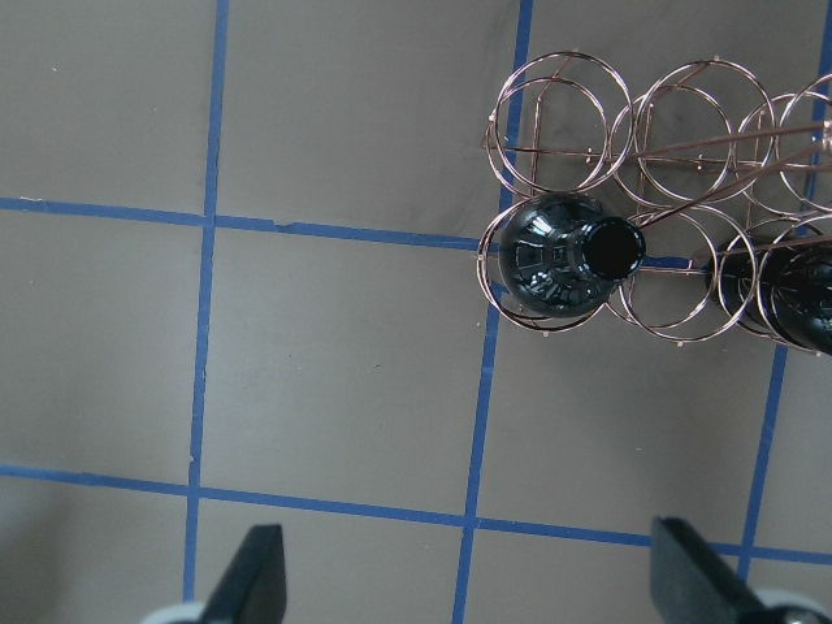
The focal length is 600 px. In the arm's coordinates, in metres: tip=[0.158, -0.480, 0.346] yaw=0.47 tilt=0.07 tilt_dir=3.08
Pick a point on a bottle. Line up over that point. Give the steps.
Bottle: at (567, 254)
Going straight down, the gripper lands at: (458, 356)
Error right in the image: about 0.048 m
Error up in the image: about 0.078 m
Image right, in the arm's axes = (cos(yaw), sin(yaw)) = (cos(0.47), sin(0.47)) = (0.892, 0.453)
Image up, in the arm's axes = (-sin(yaw), cos(yaw)) = (-0.453, 0.892)
Move = error right * image right + error up * image up = 0.048 * (0.892, 0.453) + 0.078 * (-0.453, 0.892) = (0.007, 0.091) m
New position = tip + move = (0.158, -0.480) + (0.007, 0.091) = (0.165, -0.389) m
Length of the move = sqrt(0.007^2 + 0.091^2) = 0.091 m
Lined up already (within 0.02 m)? 0.091 >= 0.02, so no
